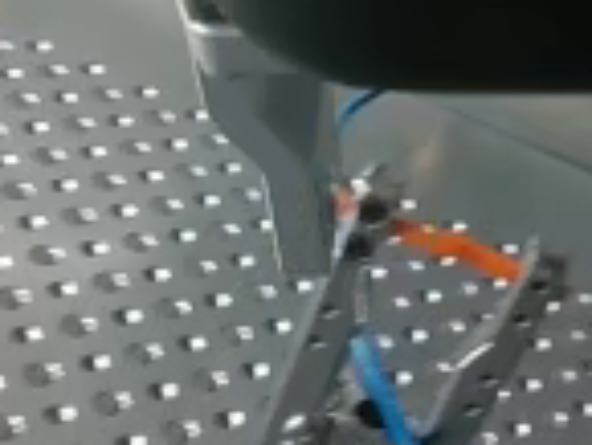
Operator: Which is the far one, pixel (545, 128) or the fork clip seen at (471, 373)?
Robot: pixel (545, 128)
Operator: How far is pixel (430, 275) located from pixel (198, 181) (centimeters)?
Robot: 8 cm
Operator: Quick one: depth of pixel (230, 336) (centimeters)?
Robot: 38 cm
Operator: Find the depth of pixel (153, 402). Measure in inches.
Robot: 14 in
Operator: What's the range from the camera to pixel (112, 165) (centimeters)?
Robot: 41 cm
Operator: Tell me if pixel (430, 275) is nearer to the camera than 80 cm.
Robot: yep
